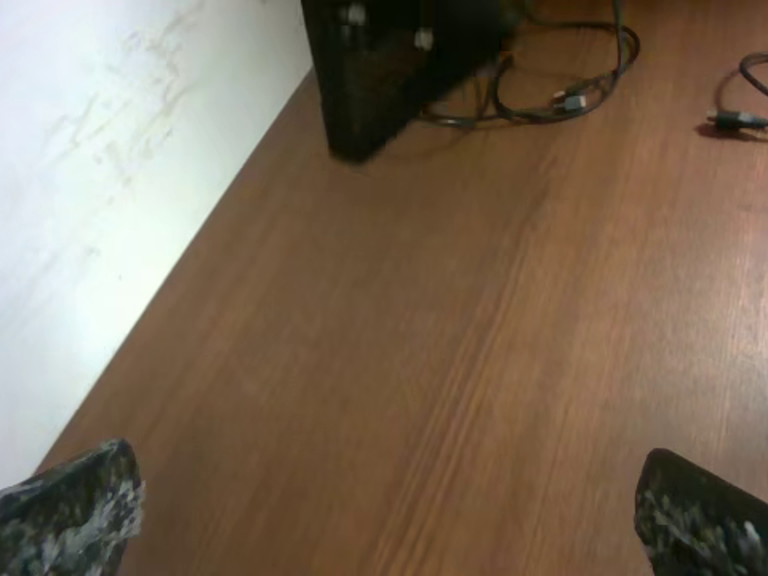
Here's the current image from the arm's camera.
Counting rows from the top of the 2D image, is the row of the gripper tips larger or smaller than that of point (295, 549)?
Smaller

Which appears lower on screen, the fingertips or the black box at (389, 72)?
The fingertips

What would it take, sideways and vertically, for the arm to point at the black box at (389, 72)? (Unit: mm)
left: 2, then up: 61

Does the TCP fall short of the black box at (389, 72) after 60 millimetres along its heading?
Yes

